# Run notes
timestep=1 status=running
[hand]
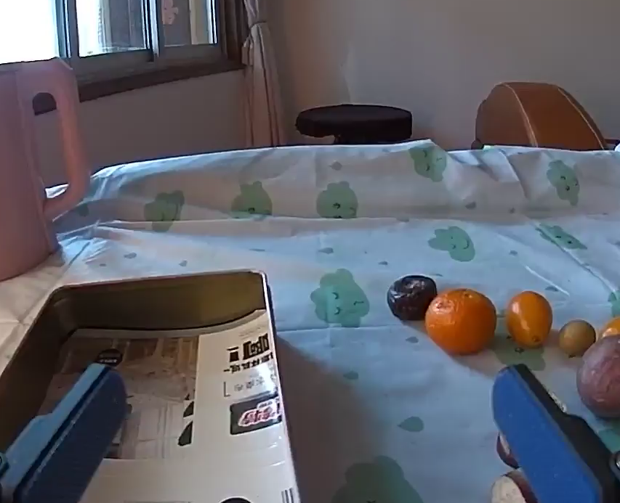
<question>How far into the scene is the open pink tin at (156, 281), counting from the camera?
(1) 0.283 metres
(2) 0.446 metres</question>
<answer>1</answer>
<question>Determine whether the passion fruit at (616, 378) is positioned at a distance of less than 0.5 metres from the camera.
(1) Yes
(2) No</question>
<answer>1</answer>
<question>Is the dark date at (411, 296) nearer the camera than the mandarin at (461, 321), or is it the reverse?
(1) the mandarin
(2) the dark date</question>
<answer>1</answer>
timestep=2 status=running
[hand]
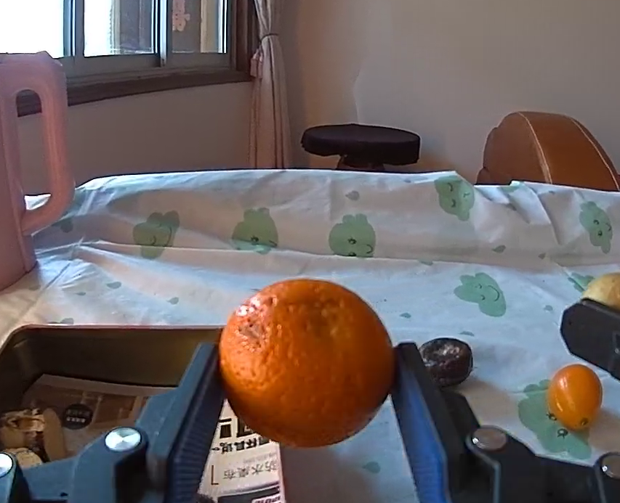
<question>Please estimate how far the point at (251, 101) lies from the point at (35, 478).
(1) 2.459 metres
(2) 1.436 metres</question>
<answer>1</answer>
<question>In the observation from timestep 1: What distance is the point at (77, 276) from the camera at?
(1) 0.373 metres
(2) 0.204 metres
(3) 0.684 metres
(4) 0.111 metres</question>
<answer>1</answer>
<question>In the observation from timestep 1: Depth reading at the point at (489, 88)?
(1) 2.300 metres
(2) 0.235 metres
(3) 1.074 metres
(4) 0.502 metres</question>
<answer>1</answer>
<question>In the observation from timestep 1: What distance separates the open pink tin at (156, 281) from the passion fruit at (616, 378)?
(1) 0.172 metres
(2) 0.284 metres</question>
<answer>2</answer>
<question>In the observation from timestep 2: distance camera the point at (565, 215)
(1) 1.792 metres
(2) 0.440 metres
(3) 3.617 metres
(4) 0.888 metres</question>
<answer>2</answer>
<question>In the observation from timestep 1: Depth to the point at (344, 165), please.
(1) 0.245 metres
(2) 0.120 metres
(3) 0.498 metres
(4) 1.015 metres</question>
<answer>3</answer>
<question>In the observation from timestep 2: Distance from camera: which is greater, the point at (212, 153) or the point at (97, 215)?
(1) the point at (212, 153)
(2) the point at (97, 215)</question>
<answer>1</answer>
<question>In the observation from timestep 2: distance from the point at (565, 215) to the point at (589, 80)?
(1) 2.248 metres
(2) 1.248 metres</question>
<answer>1</answer>
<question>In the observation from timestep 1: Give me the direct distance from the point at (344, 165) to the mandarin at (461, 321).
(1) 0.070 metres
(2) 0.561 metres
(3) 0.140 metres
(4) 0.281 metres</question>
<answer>4</answer>
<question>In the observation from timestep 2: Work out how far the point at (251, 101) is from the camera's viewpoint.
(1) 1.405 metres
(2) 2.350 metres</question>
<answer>2</answer>
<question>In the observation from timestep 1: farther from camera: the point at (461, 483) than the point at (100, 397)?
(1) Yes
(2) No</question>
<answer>1</answer>
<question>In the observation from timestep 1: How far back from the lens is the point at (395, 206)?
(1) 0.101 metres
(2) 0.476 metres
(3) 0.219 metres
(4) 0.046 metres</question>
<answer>2</answer>
